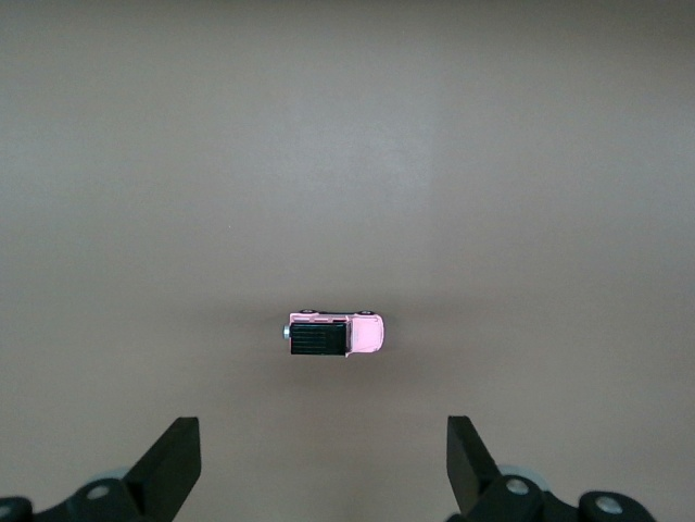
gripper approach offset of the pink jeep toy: 0.370 m
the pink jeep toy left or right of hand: left
